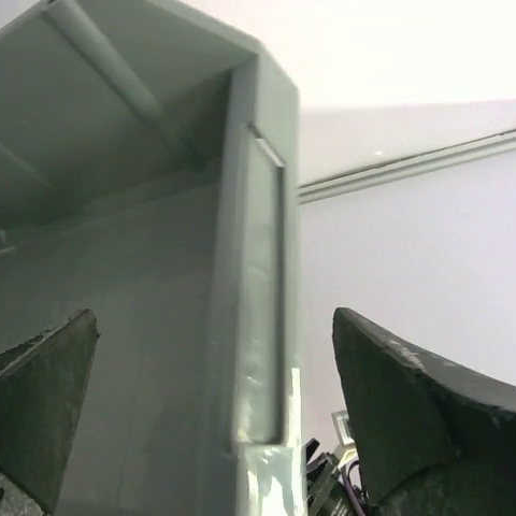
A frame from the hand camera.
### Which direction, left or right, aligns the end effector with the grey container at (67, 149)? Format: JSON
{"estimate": "left"}

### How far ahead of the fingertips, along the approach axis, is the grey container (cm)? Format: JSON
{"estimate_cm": 17.9}

